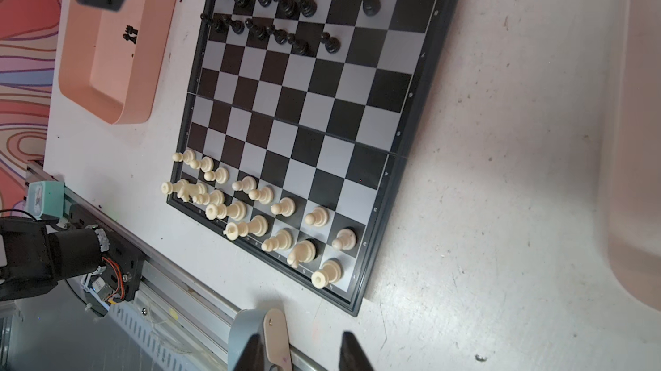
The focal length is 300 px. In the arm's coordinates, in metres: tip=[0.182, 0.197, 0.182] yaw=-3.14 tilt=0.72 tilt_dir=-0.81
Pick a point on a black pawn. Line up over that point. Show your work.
Black pawn: at (332, 44)
Spot straight below the gripper: (404, 251)
Error right in the picture ≈ -0.048 m
Error up in the picture ≈ 0.157 m
Picture right, in the arm's axes = (cos(yaw), sin(yaw)) = (cos(-3.14), sin(-3.14)) = (-1.000, -0.002)
Picture up, in the arm's axes = (-sin(yaw), cos(yaw)) = (0.002, -1.000)
Move = error right × picture right + error up × picture up = -0.048 × (-1.000, -0.002) + 0.157 × (0.002, -1.000) = (0.048, -0.157) m
Goal = tip + move = (0.182, 0.197) + (0.048, -0.157) = (0.230, 0.040) m
Length of the move = √(0.048² + (-0.157)²) = 0.164 m
Lined up before the move (within 0.02 m)? 0.164 ≥ 0.02, so no
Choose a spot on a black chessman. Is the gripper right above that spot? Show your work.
Black chessman: at (371, 5)
Spot straight below the gripper: (404, 251)
Error right in the picture ≈ -0.016 m
Error up in the picture ≈ 0.178 m
Picture right, in the arm's axes = (cos(yaw), sin(yaw)) = (cos(-3.14), sin(-3.14)) = (-1.000, -0.002)
Picture up, in the arm's axes = (-sin(yaw), cos(yaw)) = (0.002, -1.000)
Move = error right × picture right + error up × picture up = -0.016 × (-1.000, -0.002) + 0.178 × (0.002, -1.000) = (0.016, -0.178) m
Goal = tip + move = (0.182, 0.197) + (0.016, -0.178) = (0.198, 0.019) m
Length of the move = √(0.016² + (-0.178)²) = 0.179 m
Lined up (within 0.02 m)? 0.179 ≥ 0.02, so no
